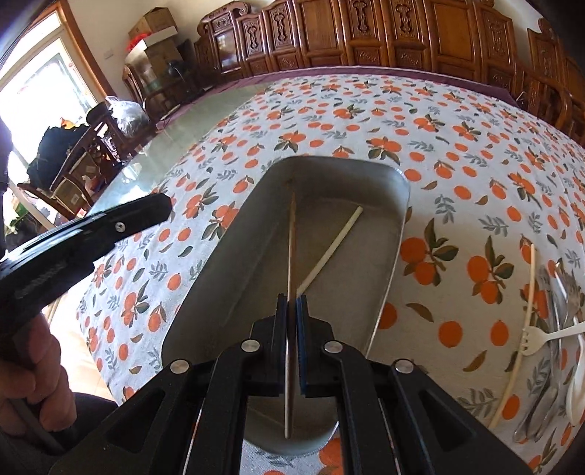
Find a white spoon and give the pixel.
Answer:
(578, 381)

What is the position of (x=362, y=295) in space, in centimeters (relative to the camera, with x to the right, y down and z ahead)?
(5.4, 4.4, 16.5)

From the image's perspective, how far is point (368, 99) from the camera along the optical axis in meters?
0.36

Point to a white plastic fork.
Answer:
(551, 337)

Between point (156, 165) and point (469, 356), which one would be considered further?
point (156, 165)

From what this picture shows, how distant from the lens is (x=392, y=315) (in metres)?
0.15

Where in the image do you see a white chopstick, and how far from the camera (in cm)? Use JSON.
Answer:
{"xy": [331, 248], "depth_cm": 19.4}

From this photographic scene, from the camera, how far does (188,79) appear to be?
1.29m

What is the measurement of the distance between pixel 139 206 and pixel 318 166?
5.99 inches

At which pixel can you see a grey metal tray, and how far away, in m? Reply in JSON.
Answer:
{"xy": [398, 189], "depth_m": 0.168}

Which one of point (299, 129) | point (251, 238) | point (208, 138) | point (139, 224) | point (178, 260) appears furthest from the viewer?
point (208, 138)

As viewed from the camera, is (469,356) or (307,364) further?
(469,356)

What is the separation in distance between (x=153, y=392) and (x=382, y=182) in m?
0.20

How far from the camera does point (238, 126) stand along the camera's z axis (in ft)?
1.39

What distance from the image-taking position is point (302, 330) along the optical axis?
0.09 metres

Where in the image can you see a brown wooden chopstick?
(291,233)

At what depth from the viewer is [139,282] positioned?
243 millimetres

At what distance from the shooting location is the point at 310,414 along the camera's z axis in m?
0.12

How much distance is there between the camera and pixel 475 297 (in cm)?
13.4

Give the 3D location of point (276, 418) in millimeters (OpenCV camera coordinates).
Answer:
(-12, 131, 126)

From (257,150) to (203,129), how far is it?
25.7 cm

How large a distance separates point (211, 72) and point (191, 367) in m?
1.96
